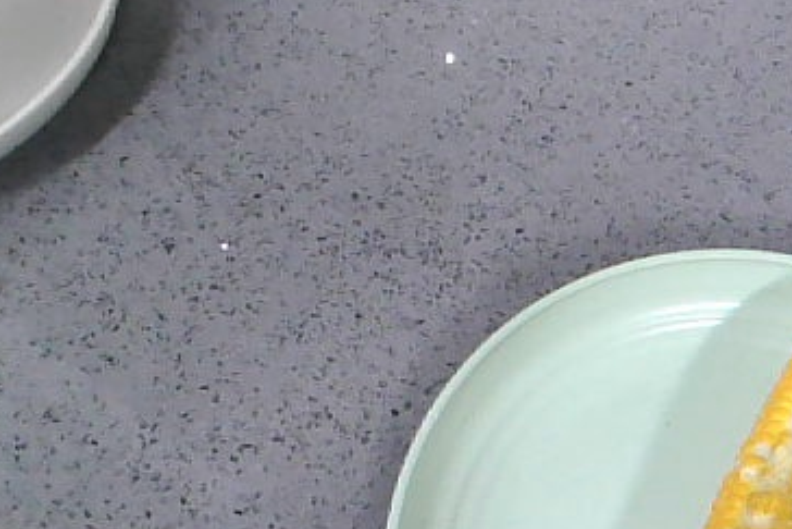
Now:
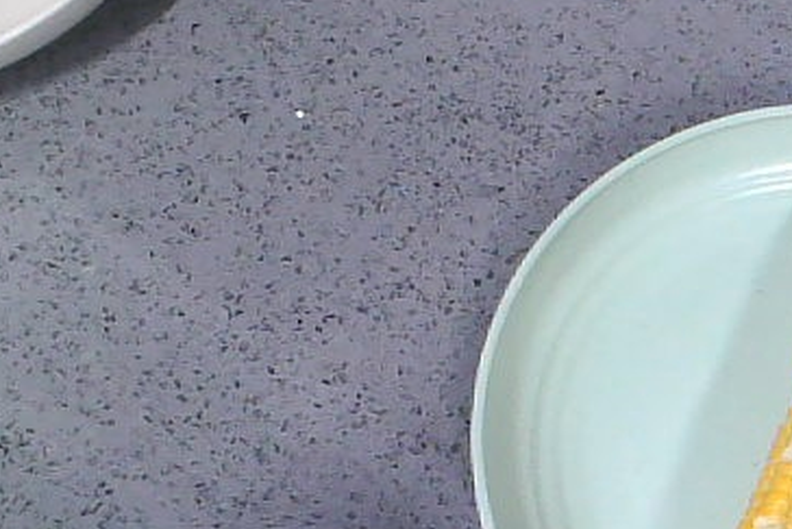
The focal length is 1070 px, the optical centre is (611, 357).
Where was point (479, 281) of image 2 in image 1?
[397, 411]
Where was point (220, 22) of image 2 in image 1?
[150, 156]
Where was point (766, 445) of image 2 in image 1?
out of view
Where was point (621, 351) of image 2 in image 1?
[534, 483]
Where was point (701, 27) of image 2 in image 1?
[616, 172]
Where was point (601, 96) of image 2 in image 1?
[520, 235]
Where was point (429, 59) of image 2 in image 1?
[355, 196]
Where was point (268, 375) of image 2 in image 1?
[180, 505]
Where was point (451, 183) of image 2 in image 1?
[372, 315]
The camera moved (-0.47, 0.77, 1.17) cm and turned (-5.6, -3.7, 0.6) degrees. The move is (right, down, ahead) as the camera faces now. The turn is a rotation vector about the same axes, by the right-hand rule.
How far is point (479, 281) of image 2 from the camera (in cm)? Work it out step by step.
In image 1: (397, 411)
Lens distortion: small
Without the rotation = (397, 411) rotated by (5.6, 3.7, -0.6) degrees = (468, 308)
Parallax in y = 308 - 281 = 27 px
Pixels from centre = 308 - 357 = -49 px
Depth = (focal length * move down - pixels from centre * move ahead) / parallax = (1070 * 0.77 - (-49) * 1.17) / 27 = (823.9 - (-57.33)) / 27 = 881.23 / 27 = 32.6 cm
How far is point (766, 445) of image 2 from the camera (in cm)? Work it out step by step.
In image 1: out of view, so can't triangulate
Estimated depth: about 29.8 cm
